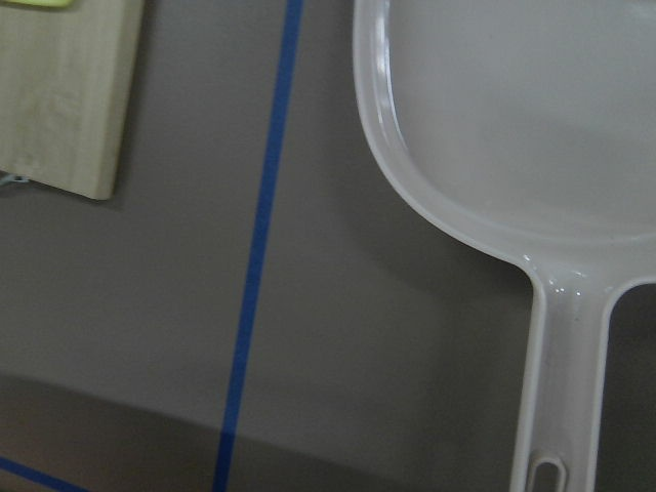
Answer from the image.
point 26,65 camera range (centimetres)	32.2
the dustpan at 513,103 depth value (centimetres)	26.1
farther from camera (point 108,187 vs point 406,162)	point 108,187
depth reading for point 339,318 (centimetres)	29.9
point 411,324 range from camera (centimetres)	28.9
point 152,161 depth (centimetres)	31.5
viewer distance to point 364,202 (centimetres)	28.8
